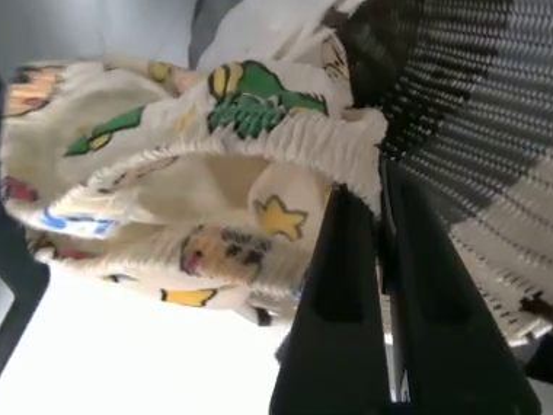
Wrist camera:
How much larger is the depth of the spot at pixel (127, 389) than that of the spot at pixel (544, 188)? Reply in plain English. By about 36.2 centimeters.
From the camera, how far is the spot at pixel (102, 414)? Reply in plain English. Estimated at 78.0 centimeters.
The spot at pixel (470, 152): how much farther than the spot at pixel (486, 229)? Reply in plain English. By about 9.6 centimeters.
quick q: the spot at pixel (469, 206) farther from cam than the spot at pixel (138, 42)? No.
